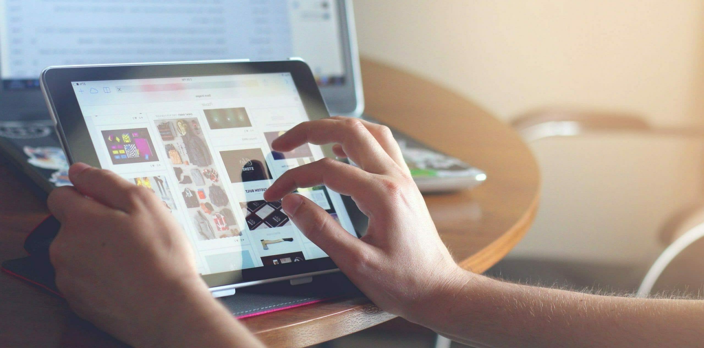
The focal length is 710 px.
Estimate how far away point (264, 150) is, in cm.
58.6
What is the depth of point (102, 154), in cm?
52.1
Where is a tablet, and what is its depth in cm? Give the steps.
Pixel: (204, 154)
Edges: (49, 67), (359, 233)
Span in the image = sqrt((359 - 49)**2 + (233 - 67)**2) = 352 px
Real span ~ 27.0 cm
Depth = focal length * real span / span in the image = 710 * 27.0 / 352 = 54.5 cm
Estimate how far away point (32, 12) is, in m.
0.795
